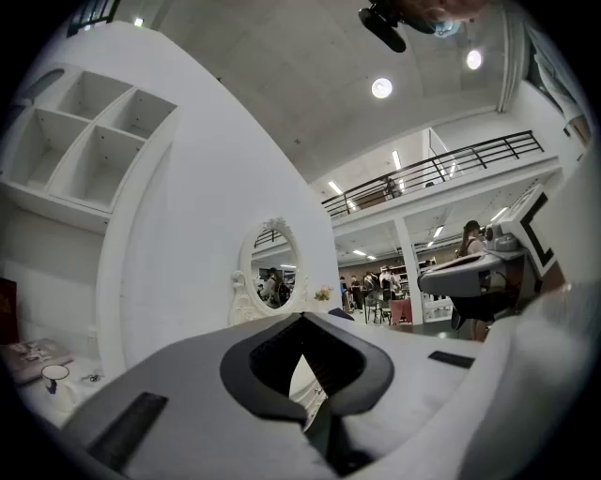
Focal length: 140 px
depth from camera for the point at (227, 166)
Answer:
Its depth is about 2.9 feet.
depth from camera for the point at (213, 192)
Answer:
Its depth is about 2.5 feet.
depth from camera for the point at (354, 113)
Answer:
Its depth is about 10.4 feet.
depth from camera for the point at (260, 226)
Answer:
Its depth is about 3.1 feet.
depth from camera for the point at (308, 118)
Answer:
Its depth is about 11.2 feet.
